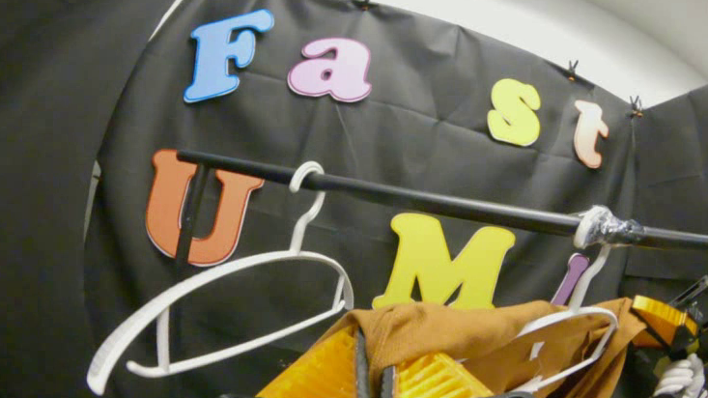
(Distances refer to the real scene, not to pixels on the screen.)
spatial distance pixel <428, 88> to pixel <474, 332>: 72.4 centimeters
spatial distance pixel <441, 126> to pixel <605, 195>: 57.9 centimeters
spatial distance pixel <156, 157> to pixel <511, 352>: 80.1 centimeters
